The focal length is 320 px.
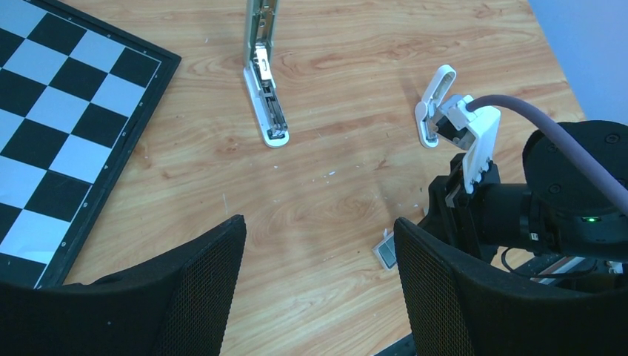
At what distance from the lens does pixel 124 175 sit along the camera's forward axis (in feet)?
1.02

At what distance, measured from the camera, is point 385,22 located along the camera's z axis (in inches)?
19.69

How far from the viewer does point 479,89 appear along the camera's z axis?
54.0cm

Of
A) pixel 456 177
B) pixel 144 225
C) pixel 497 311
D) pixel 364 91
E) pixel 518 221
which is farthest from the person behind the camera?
pixel 364 91

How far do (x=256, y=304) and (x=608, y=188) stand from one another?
294 millimetres

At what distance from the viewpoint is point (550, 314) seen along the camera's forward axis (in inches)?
1.88

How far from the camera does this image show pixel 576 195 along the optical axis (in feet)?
0.57

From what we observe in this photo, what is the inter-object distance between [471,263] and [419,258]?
2.1 centimetres

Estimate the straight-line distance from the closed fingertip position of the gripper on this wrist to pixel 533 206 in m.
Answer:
0.19

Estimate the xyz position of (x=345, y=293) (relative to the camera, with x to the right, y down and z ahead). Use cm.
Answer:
(2.9, 12.7, 36.2)

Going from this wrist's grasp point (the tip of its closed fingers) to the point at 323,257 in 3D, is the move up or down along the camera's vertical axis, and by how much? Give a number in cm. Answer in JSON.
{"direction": "down", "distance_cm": 6.8}

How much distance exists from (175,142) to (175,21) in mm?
153

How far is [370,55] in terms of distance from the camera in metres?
0.47

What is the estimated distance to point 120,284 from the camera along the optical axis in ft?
0.22

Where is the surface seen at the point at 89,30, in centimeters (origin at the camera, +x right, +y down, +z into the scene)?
(-23.0, -15.1, 31.6)

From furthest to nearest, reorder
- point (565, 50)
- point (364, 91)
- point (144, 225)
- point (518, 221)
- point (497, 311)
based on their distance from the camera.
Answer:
point (565, 50)
point (364, 91)
point (144, 225)
point (518, 221)
point (497, 311)

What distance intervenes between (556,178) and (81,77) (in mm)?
395

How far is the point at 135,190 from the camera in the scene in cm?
31.2

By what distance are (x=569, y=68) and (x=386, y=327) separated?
674mm

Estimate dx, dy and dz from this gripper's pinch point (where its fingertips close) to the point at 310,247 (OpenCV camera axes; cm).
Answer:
(-0.9, 5.6, 21.2)

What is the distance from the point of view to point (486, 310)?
0.216ft

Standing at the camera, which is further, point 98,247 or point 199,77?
point 199,77

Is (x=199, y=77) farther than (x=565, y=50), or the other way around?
(x=565, y=50)

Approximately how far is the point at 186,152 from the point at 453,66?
1.452ft

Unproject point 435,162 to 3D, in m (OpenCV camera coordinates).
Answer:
(0.167, -0.027, 0.461)

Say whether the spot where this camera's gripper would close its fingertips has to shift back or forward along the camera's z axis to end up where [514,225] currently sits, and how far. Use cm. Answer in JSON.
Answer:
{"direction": "forward", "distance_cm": 10.7}

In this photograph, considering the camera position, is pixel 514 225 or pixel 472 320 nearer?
pixel 472 320
